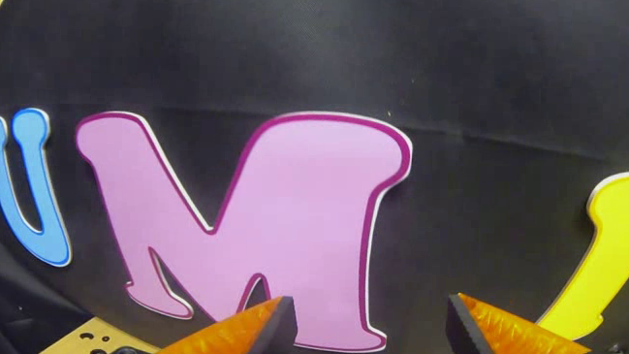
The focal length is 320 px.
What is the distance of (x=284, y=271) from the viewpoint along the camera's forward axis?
275 mm

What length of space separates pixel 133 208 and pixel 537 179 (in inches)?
14.87

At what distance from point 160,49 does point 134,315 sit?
17.76 inches

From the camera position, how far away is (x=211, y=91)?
0.757 ft

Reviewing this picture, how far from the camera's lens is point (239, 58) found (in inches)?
8.57

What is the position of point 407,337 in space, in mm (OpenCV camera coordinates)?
(91, 196, 283)

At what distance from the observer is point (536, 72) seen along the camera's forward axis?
17.0 centimetres

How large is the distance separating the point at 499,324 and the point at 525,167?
15.2 cm

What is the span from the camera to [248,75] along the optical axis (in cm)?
22.0

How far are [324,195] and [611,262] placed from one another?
0.302m

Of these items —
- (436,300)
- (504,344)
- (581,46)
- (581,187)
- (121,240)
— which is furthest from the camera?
(121,240)

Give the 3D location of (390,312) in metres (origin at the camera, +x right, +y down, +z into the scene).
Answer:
(0.068, 0.151, 0.273)

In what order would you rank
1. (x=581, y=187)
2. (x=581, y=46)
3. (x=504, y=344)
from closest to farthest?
(x=504, y=344)
(x=581, y=46)
(x=581, y=187)

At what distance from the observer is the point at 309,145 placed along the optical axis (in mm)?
226

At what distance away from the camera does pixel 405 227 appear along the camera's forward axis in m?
0.235

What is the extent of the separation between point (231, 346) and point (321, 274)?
177 millimetres

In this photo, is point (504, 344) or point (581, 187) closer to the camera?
point (504, 344)

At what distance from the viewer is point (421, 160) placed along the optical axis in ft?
0.700

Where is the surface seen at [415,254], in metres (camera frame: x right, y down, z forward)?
(0.081, 0.074, 0.242)

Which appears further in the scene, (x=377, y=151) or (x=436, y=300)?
(x=436, y=300)

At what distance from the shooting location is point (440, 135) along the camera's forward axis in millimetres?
204

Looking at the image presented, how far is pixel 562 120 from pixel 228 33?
268mm

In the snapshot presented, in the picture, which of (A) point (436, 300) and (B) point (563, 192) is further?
(A) point (436, 300)
